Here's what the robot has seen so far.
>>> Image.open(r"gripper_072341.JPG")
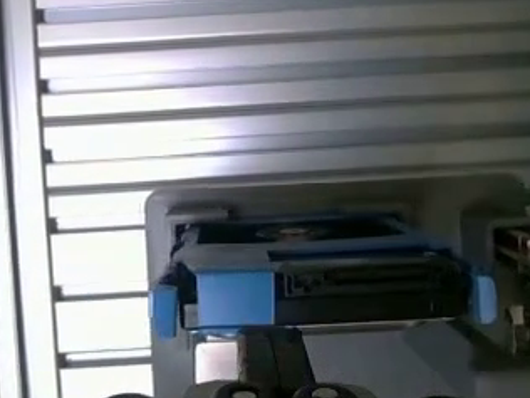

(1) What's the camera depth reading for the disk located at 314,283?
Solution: 234 millimeters
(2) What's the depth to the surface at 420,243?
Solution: 268 millimeters
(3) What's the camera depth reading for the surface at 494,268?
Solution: 354 millimeters
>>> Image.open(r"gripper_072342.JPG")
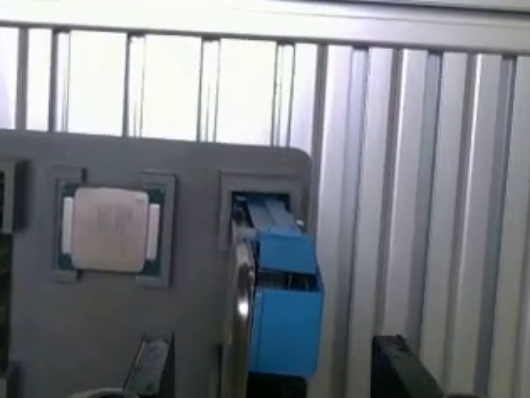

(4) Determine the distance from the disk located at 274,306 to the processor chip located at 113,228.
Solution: 154 millimeters
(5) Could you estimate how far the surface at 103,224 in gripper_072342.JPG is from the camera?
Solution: 332 millimeters
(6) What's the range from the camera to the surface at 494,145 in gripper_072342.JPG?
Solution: 365 millimeters
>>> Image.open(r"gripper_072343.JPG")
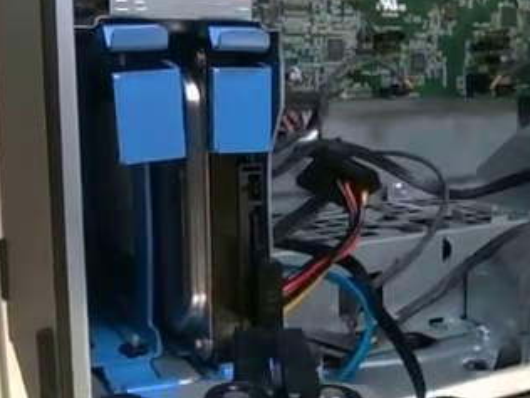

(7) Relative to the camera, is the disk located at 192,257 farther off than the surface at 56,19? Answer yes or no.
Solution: Yes
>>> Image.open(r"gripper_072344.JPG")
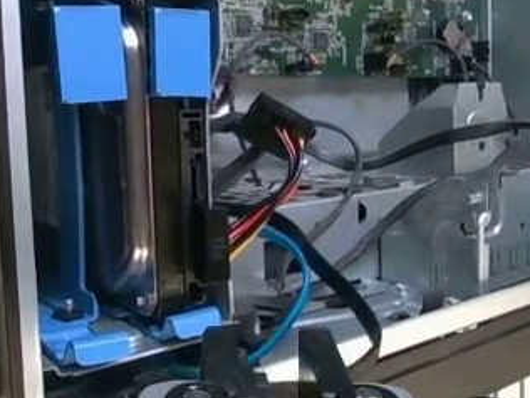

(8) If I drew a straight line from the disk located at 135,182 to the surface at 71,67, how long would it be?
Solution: 42 millimeters
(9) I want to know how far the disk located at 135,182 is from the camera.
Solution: 201 millimeters
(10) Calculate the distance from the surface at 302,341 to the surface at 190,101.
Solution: 89 millimeters
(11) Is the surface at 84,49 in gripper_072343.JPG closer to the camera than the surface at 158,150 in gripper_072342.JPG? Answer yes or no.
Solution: Yes
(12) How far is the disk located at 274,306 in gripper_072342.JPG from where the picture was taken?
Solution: 201 millimeters
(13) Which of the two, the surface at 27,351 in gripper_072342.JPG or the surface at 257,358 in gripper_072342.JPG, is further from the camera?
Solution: The surface at 27,351 in gripper_072342.JPG
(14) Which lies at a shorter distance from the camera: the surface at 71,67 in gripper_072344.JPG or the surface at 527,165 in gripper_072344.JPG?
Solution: The surface at 71,67 in gripper_072344.JPG
